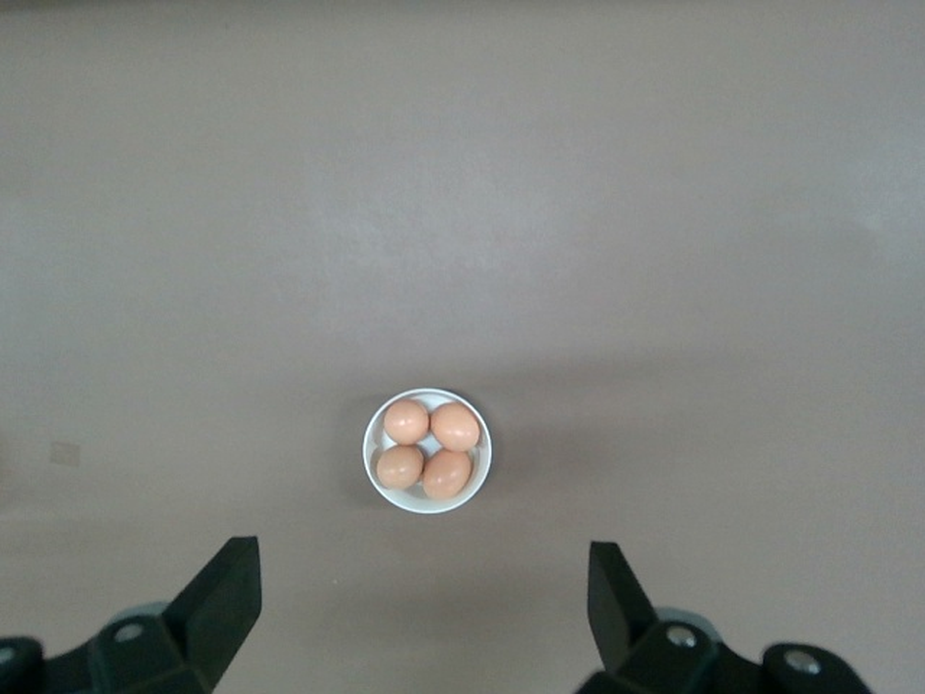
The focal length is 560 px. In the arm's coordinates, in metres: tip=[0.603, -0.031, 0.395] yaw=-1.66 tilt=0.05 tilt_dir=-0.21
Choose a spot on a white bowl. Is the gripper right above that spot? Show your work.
White bowl: pixel (412, 499)
Spot straight below the gripper: (449, 381)
Error right in the picture ≈ -0.036 m
Error up in the picture ≈ -0.108 m
Picture right, in the arm's axes = (cos(yaw), sin(yaw)) = (cos(-1.66), sin(-1.66)) = (-0.089, -0.996)
Picture up, in the arm's axes = (-sin(yaw), cos(yaw)) = (0.996, -0.089)
Move = error right * picture right + error up * picture up = -0.036 * (-0.089, -0.996) + (-0.108) * (0.996, -0.089) = (-0.104, 0.045) m
New position = tip + move = (0.603, -0.031) + (-0.104, 0.045) = (0.499, 0.014) m
Length of the move = sqrt((-0.104)^2 + 0.045^2) = 0.113 m
Lined up (within 0.02 m)? 0.113 >= 0.02, so no
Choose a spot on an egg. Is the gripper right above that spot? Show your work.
Egg: pixel (448, 470)
Spot straight below the gripper: (449, 381)
Error right in the picture ≈ -0.001 m
Error up in the picture ≈ -0.076 m
Picture right, in the arm's axes = (cos(yaw), sin(yaw)) = (cos(-1.66), sin(-1.66)) = (-0.089, -0.996)
Picture up, in the arm's axes = (-sin(yaw), cos(yaw)) = (0.996, -0.089)
Move = error right * picture right + error up * picture up = -0.001 * (-0.089, -0.996) + (-0.076) * (0.996, -0.089) = (-0.076, 0.008) m
New position = tip + move = (0.603, -0.031) + (-0.076, 0.008) = (0.527, -0.023) m
Length of the move = sqrt((-0.076)^2 + 0.008^2) = 0.076 m
Lined up (within 0.02 m)? 0.076 >= 0.02, so no
